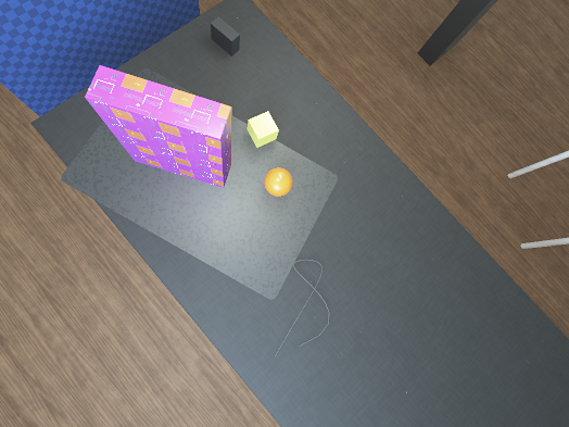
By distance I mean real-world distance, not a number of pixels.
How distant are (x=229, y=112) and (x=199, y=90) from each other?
34.3 cm

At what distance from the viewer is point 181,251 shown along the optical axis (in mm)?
733

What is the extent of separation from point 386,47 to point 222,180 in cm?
167.8

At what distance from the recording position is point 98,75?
497 mm

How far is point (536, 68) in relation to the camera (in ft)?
6.884

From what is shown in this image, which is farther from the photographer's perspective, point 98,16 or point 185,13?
point 185,13

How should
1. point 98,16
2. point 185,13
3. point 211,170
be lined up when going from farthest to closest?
point 185,13 → point 98,16 → point 211,170

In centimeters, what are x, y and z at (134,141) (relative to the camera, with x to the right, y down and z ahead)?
(-27.7, -13.2, 62.6)

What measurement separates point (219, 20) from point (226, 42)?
0.165ft

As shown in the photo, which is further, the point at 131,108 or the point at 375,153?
the point at 375,153

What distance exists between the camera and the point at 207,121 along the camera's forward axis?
0.509 metres

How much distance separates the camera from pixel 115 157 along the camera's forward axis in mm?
748

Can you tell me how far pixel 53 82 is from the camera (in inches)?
38.05

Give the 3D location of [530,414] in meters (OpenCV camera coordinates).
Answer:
(0.530, 0.433, 0.781)

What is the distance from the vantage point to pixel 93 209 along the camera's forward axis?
1558 millimetres

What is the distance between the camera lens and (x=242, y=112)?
32.07 inches

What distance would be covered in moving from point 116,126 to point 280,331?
1.659 ft
